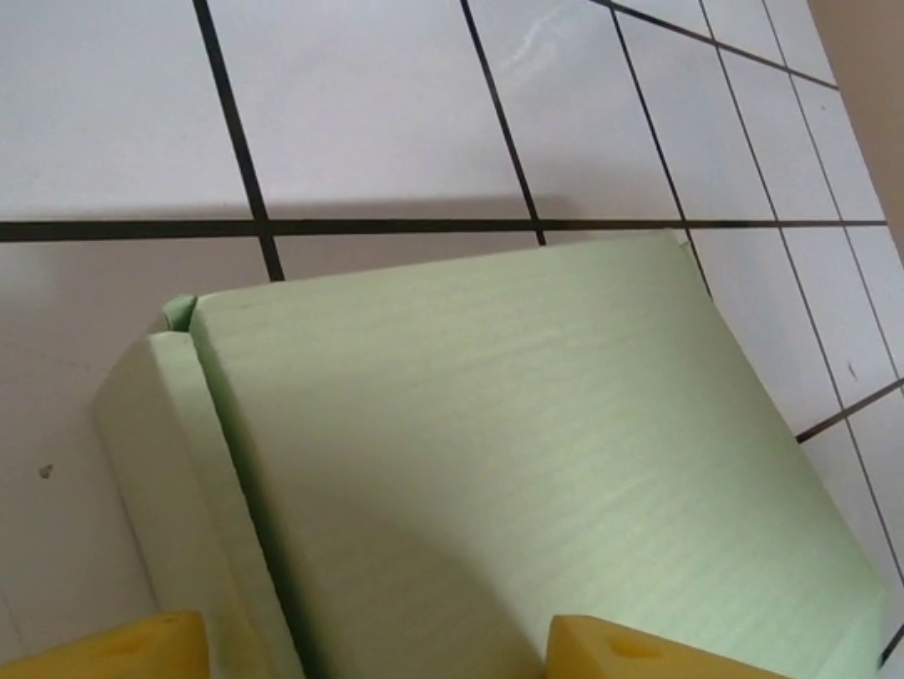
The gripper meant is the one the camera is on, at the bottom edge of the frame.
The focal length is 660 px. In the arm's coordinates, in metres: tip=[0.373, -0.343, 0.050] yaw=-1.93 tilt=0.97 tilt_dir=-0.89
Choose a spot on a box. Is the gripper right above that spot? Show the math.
Box: at (503, 469)
Where the gripper would land: (376, 646)
Gap right in the picture ≈ 0.020 m
Gap up in the picture ≈ 0.028 m
Picture right, in the arm's axes = (cos(yaw), sin(yaw)) = (cos(-1.93), sin(-1.93)) = (-0.352, -0.936)
Picture up, in the arm's axes = (-sin(yaw), cos(yaw)) = (0.936, -0.352)
Move = gap right × picture right + gap up × picture up = 0.020 × (-0.352, -0.936) + 0.028 × (0.936, -0.352) = (0.019, -0.029) m
Target = tip + move = (0.373, -0.343) + (0.019, -0.029) = (0.392, -0.372) m
Distance to move = √(0.019² + (-0.029)²) = 0.035 m
Lined up (within 0.02 m)? 0.035 ≥ 0.02, so no
